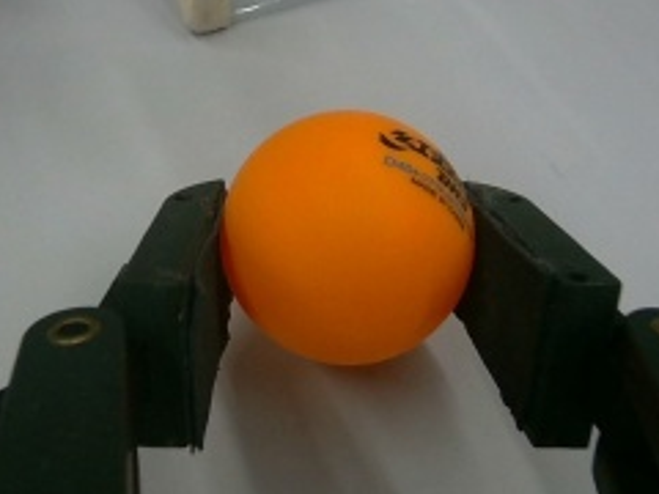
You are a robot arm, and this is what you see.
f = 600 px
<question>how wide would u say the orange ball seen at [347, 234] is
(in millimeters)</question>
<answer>32</answer>
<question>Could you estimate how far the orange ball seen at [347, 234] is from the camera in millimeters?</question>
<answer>66</answer>
